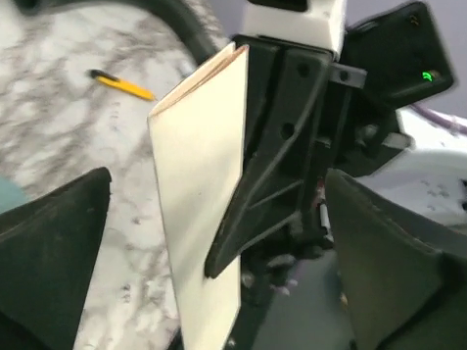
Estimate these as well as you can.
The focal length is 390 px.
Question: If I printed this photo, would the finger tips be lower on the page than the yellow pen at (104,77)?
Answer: yes

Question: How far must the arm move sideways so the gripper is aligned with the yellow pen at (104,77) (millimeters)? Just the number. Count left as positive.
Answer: +164

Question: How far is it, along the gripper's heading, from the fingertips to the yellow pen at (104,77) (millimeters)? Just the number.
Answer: 295

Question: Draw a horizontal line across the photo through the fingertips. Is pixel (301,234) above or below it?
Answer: below

